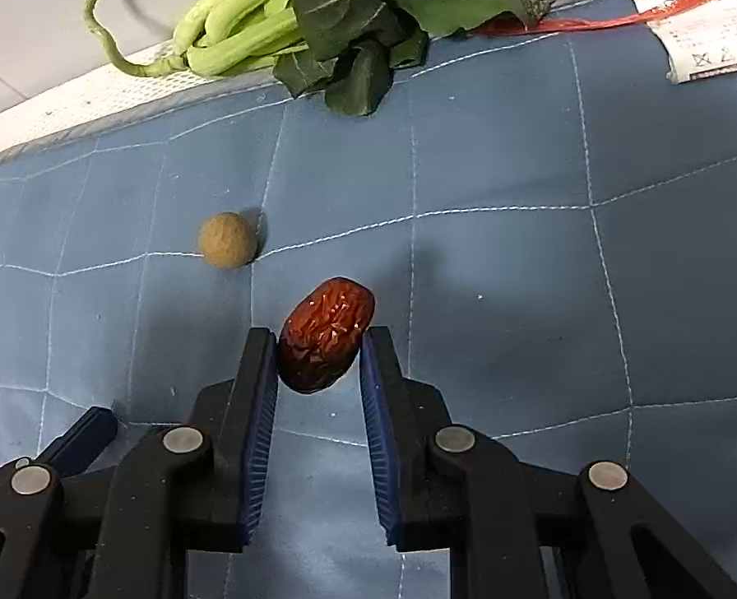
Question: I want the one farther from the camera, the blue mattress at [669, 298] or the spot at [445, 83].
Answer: spot at [445, 83]

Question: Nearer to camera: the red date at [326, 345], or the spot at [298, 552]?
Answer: red date at [326, 345]

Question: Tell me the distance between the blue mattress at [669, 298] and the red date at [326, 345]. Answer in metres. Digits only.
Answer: 0.103

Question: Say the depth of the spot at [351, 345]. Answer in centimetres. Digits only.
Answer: 12.6

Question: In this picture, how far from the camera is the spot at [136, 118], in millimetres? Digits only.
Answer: 257

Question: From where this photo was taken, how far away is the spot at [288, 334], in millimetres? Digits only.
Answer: 125

